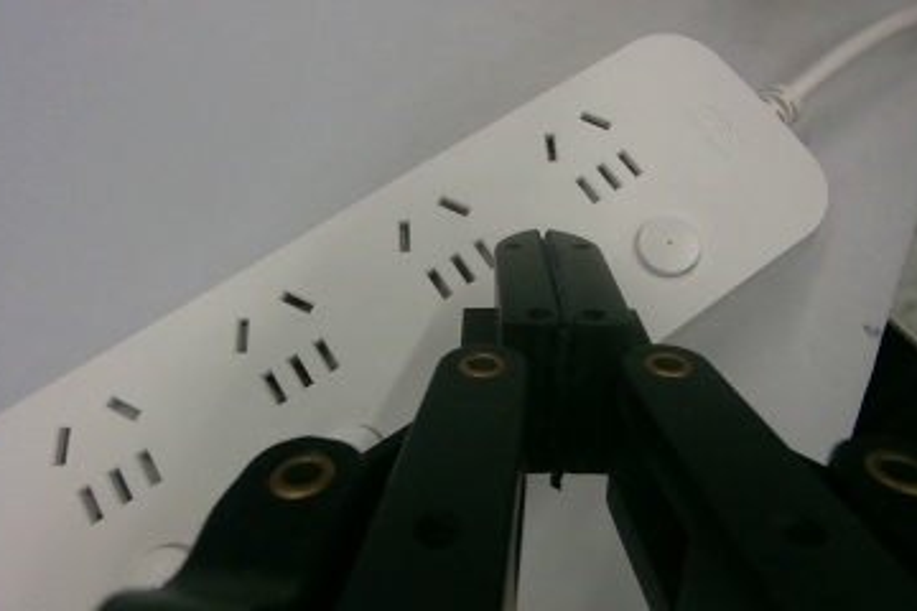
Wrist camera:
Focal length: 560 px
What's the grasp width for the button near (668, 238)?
1.4 cm
